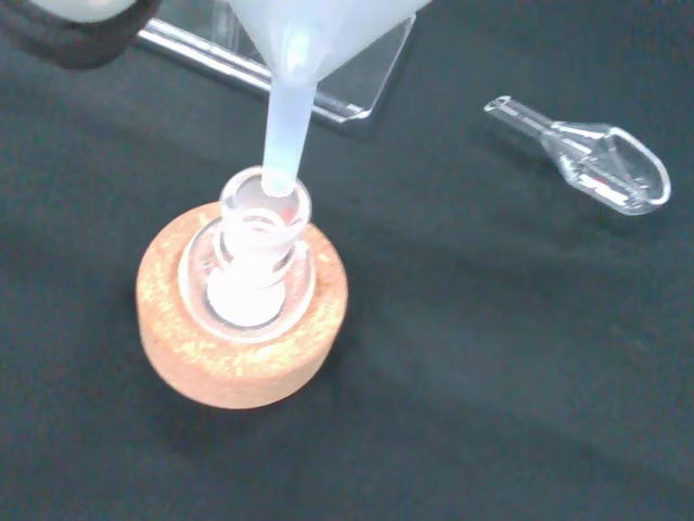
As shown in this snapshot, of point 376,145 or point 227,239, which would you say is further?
point 376,145

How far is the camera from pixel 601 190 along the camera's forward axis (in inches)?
14.11

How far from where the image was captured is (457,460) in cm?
26.5

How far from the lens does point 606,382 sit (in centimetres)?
30.1

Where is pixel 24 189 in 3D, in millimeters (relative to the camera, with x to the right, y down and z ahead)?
(-138, -31, 283)

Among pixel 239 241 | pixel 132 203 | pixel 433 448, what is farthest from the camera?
pixel 132 203

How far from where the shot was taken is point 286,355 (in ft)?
0.773

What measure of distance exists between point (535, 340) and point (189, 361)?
0.159 m

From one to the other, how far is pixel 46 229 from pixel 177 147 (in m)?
0.071

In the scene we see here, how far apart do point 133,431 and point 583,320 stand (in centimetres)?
20.6

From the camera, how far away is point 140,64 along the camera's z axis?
1.105 feet

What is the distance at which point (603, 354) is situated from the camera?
1.012 ft

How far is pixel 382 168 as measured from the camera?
337 millimetres

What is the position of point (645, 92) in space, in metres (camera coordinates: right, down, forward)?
(0.186, -0.107, 0.422)

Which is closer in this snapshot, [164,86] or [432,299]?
[432,299]

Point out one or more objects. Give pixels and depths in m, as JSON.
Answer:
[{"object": "round-bottom flask", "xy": [256, 264], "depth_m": 0.217}]

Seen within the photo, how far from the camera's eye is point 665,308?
33.2 centimetres

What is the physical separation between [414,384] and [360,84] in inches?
6.91
